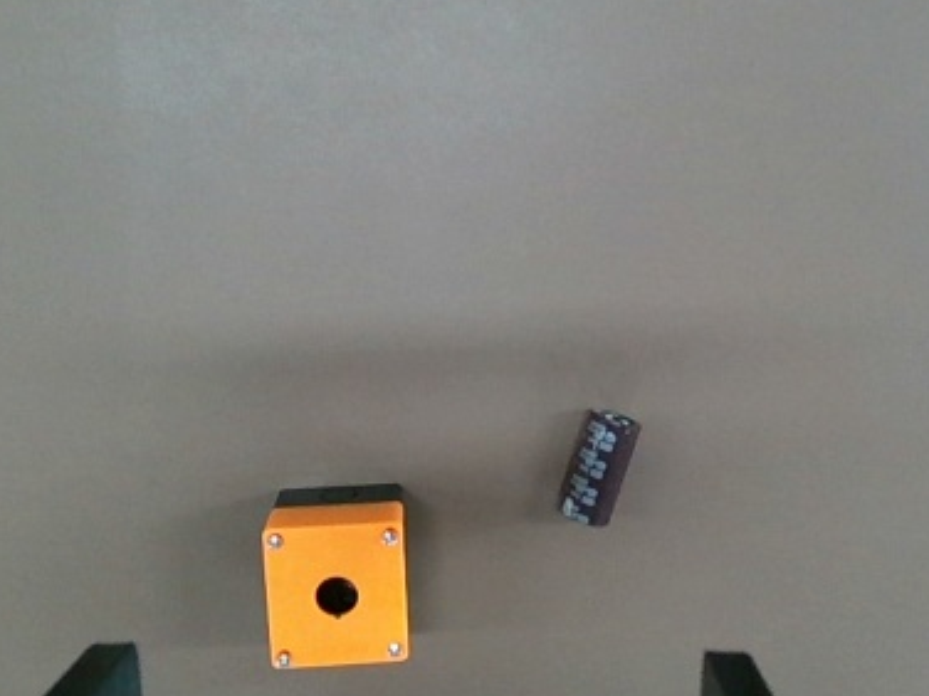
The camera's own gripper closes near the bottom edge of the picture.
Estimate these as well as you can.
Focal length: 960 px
Operator: How far in front of the tool tip does the cube at column 337, row 591 sit along the gripper's pointing direction, ignoring sideways offset?
1. 13.2 in
2. 5.4 in
3. 8.4 in
Robot: 1
Operator: How far am I from the block at column 596, row 472, measured at the fingertips?
1. 14.9 in
2. 31.1 in
Robot: 1
Operator: Is the cube at column 337, row 591 positioned to the left or right of the gripper in this frame?
1. left
2. right
Robot: 1
